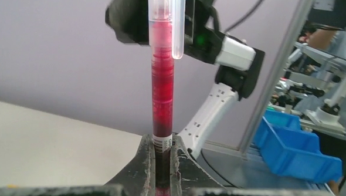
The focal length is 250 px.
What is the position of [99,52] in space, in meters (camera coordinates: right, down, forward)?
(-0.246, -0.153, 0.843)

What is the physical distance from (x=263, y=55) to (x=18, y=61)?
31.54 inches

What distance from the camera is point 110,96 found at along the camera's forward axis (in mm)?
900

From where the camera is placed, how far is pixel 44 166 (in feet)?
2.106

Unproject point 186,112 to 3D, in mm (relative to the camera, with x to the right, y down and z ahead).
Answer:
(47, 53, 911)

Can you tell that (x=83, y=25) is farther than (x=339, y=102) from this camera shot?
No

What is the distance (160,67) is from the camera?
105 mm

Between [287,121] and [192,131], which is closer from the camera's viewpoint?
[192,131]

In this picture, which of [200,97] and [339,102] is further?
[339,102]

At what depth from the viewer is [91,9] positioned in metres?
0.795

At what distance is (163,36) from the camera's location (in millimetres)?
100

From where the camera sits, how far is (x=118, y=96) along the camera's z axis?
0.899 m

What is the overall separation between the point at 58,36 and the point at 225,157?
700mm

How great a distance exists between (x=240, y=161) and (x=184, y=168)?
0.843 m

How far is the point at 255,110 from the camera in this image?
87.8cm

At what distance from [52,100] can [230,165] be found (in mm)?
685

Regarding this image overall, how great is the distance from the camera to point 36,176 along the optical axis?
1.978 ft
